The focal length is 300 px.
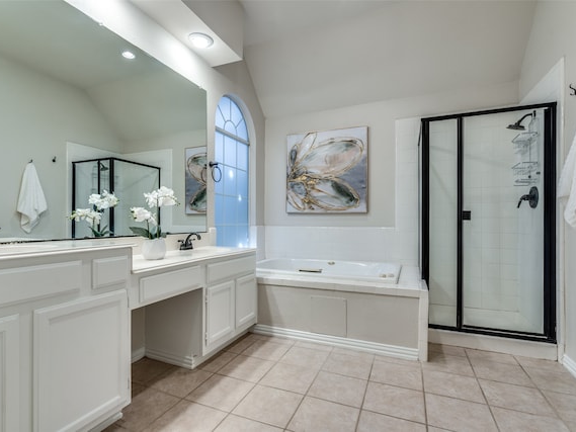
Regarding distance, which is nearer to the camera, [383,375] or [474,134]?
[383,375]

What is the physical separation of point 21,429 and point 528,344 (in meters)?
3.08

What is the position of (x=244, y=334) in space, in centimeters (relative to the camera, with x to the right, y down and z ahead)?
(-39, 107, 270)

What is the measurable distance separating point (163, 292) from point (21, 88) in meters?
1.25

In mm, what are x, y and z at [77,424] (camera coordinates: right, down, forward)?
(-885, 876, 1237)

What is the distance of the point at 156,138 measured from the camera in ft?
7.30

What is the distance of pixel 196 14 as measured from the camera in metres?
2.13

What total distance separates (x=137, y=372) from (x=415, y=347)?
1983 mm

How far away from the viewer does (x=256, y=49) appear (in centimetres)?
338

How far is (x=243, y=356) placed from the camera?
2277 mm

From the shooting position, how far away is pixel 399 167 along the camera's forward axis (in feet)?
11.2

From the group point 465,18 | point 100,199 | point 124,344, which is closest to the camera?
point 124,344

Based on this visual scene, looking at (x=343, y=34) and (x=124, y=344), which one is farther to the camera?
(x=343, y=34)

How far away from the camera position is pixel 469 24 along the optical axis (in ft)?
9.19

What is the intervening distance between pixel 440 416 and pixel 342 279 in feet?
3.73

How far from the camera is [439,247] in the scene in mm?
2855

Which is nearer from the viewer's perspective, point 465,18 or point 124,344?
point 124,344

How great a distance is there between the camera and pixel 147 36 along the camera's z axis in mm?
2132

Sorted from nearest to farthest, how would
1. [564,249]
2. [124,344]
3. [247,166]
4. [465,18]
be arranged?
[124,344]
[564,249]
[465,18]
[247,166]

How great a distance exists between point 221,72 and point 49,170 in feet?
6.53

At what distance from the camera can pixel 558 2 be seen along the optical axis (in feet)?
7.37

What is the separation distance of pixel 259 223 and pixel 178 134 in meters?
1.72

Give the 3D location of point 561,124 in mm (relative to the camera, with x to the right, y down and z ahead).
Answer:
(1999, -668, 2274)
